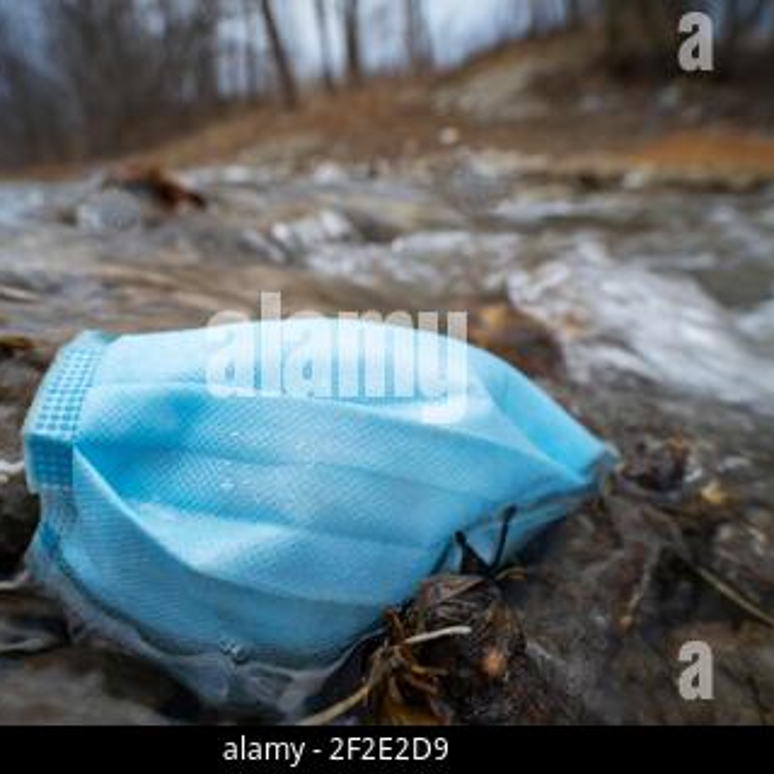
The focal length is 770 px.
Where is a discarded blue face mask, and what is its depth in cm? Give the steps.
Location: (281, 484)
Edges: (44, 513), (596, 441)
Apparent size = sqrt((596 - 44)^2 + (513 - 441)^2) = 557 px
Actual size ≈ 15.4 cm
Distance = focal length * actual size / apparent size = 770 * 15.4 / 557 = 21.3 cm
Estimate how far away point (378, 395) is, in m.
0.219
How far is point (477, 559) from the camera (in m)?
0.232
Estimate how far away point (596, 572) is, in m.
0.259
